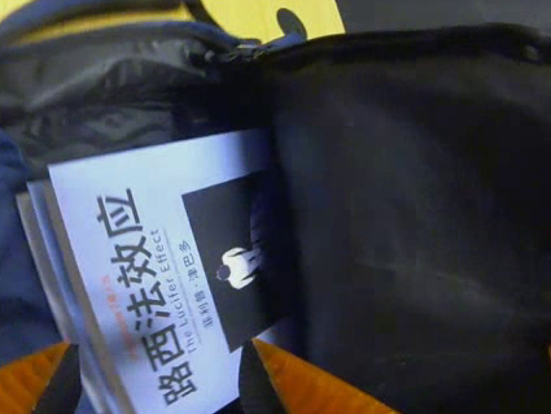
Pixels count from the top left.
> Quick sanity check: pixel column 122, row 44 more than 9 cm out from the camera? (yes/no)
Yes
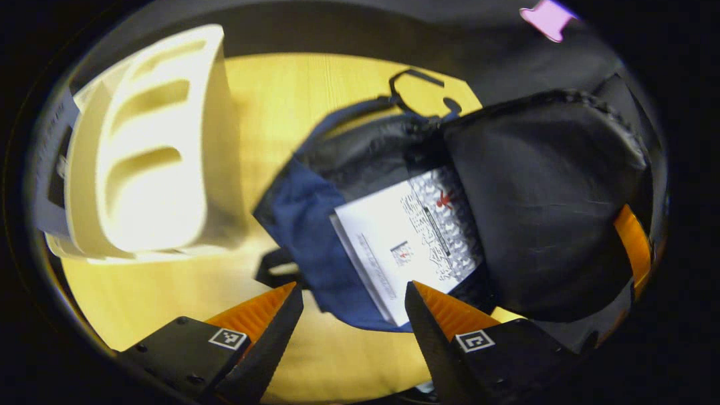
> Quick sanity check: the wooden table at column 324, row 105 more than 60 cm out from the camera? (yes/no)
No
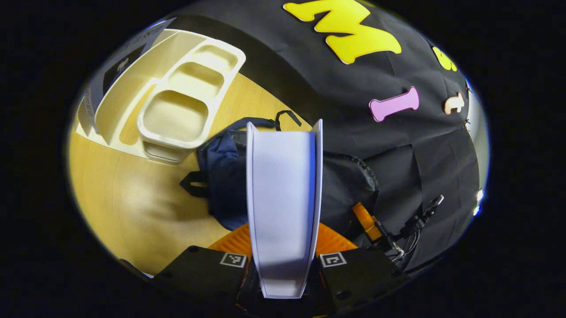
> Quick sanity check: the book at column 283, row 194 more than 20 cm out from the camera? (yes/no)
No
